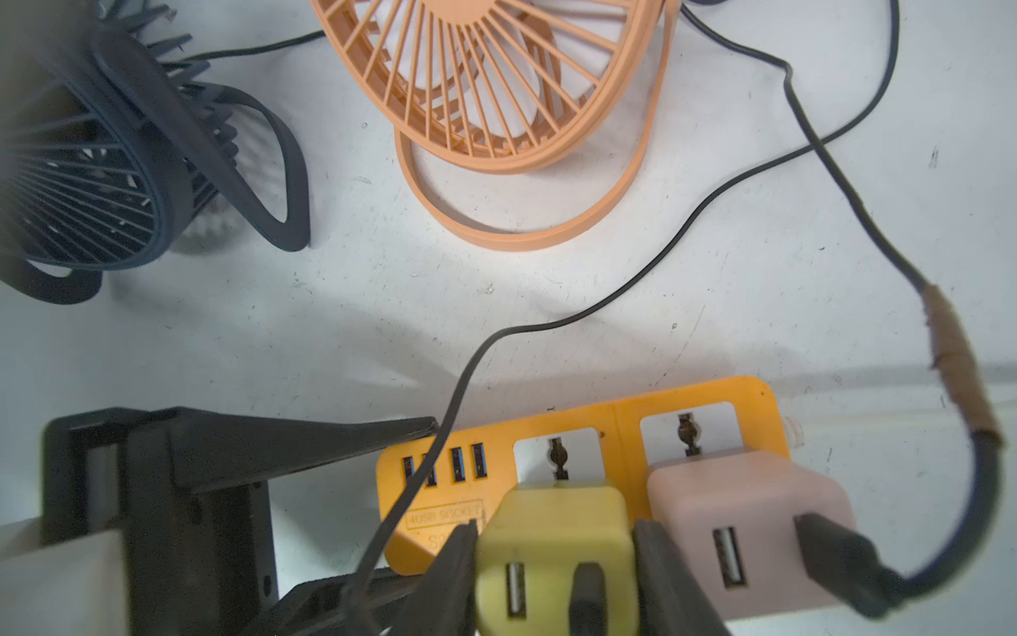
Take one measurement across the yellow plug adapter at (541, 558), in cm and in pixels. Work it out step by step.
True span ~ 3.5 cm
Endpoints: (475, 558), (634, 558)
Span in pixels = 634 - 475 = 159 px
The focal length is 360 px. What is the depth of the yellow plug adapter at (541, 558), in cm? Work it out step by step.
Distance from the camera = focal length * true span / span in pixels = 360 * 3.5 / 159 = 7.9 cm
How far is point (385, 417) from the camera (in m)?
0.185
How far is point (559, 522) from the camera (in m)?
0.084
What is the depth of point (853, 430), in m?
0.156
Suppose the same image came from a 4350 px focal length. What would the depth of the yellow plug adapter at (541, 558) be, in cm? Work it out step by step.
Distance from the camera = focal length * true span / span in pixels = 4350 * 3.5 / 159 = 95.8 cm
